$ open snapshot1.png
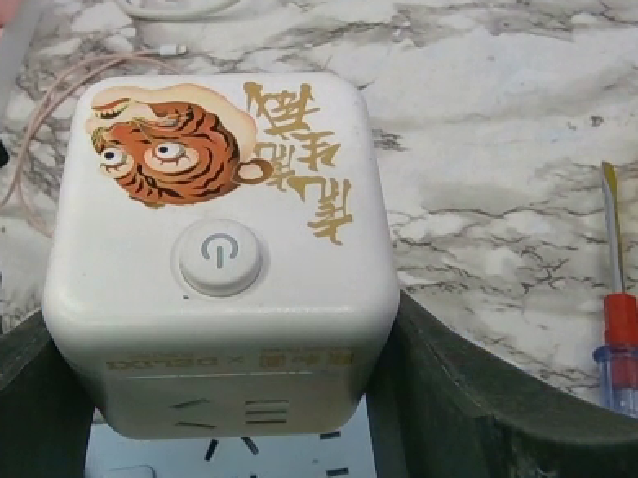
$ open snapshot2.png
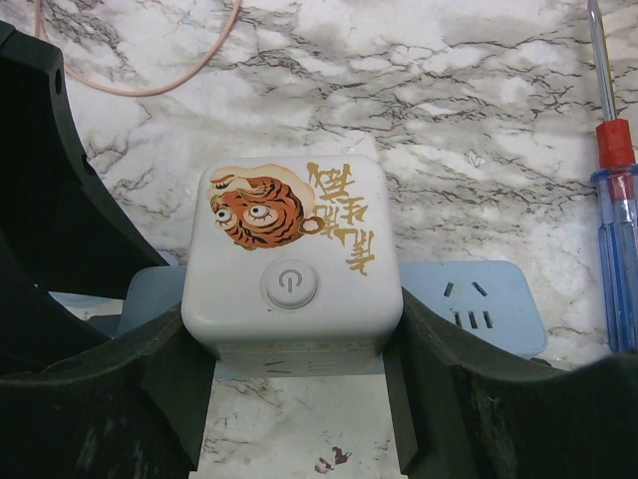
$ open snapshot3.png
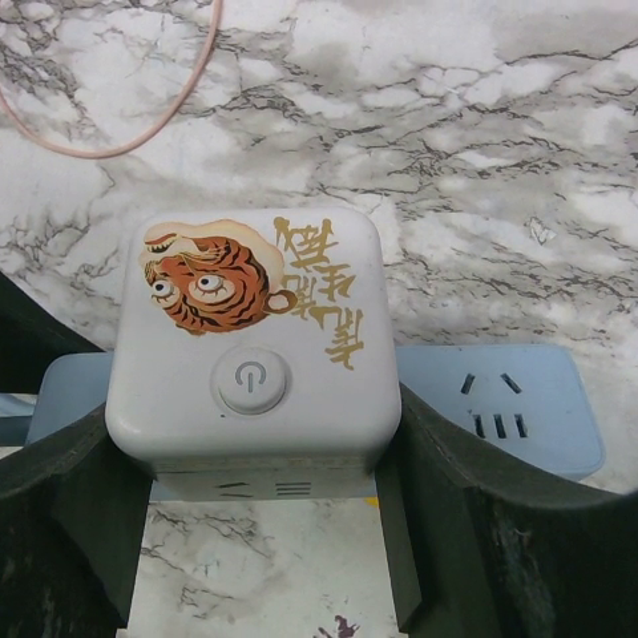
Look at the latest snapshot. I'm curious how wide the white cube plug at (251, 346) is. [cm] 5.5 centimeters.
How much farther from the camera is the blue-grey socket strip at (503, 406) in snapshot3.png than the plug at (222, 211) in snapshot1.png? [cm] 4.5 centimeters.
